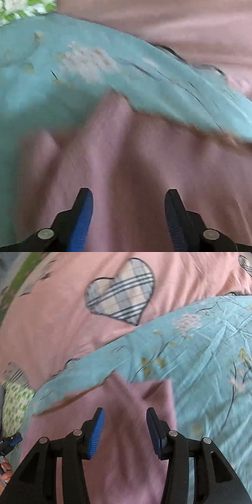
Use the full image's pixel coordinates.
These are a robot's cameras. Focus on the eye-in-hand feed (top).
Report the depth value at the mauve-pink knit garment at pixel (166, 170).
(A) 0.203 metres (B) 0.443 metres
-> A
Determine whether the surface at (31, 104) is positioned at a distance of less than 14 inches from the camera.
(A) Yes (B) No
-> A
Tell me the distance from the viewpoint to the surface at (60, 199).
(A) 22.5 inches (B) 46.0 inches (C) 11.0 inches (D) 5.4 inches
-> D
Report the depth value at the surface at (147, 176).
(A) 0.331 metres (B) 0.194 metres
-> B
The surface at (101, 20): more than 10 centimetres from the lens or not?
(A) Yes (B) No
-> A
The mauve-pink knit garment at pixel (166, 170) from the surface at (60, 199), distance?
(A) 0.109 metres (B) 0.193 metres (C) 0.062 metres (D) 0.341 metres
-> A
